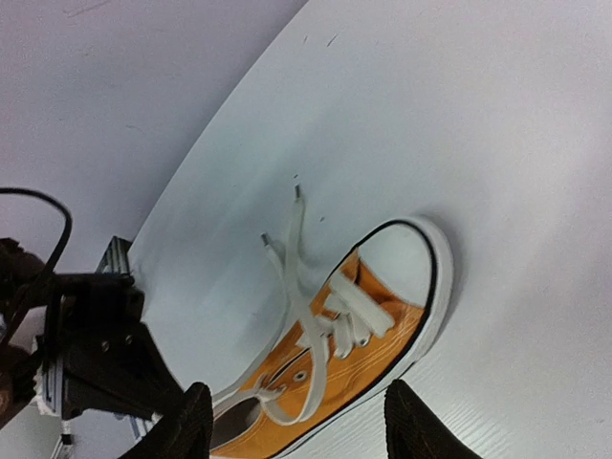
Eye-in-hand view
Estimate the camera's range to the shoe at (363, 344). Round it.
20cm
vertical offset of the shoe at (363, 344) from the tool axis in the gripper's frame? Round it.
7cm down
